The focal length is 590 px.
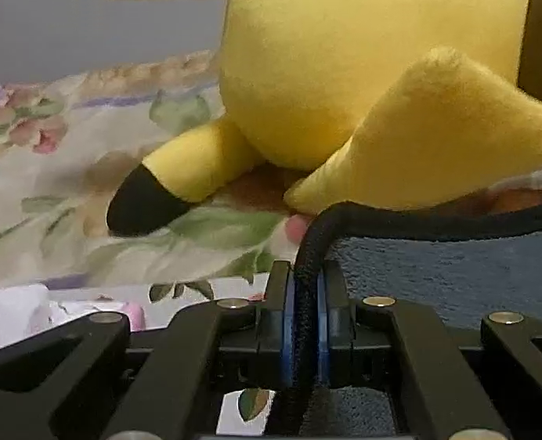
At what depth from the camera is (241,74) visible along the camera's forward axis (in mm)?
379

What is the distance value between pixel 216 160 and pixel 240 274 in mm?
121

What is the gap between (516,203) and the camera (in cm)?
37.4

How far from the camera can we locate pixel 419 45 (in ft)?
1.09

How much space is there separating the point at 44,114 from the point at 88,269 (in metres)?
0.31

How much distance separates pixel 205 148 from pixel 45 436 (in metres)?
0.39

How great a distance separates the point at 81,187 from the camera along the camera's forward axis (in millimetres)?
506

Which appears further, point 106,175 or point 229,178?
point 106,175

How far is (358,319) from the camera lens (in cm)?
11.1

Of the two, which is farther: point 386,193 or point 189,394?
point 386,193

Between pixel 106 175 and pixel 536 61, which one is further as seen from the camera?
pixel 106 175

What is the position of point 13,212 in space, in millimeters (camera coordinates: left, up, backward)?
(228, 1, -482)

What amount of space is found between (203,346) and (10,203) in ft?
1.52

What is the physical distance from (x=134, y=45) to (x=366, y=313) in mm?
1447

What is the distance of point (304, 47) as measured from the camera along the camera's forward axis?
342 millimetres

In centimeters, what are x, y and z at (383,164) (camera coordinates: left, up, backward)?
(-6.2, 3.1, -32.0)

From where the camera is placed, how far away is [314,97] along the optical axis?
349 mm

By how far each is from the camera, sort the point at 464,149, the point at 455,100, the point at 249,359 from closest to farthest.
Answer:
the point at 249,359 → the point at 455,100 → the point at 464,149

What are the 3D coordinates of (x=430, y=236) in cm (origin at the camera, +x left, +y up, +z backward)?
(-5.2, -0.6, -18.9)

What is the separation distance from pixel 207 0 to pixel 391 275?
1.32 meters

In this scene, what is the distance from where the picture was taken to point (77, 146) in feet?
1.88

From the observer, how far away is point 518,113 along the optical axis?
0.982ft

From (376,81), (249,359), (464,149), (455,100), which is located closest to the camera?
(249,359)
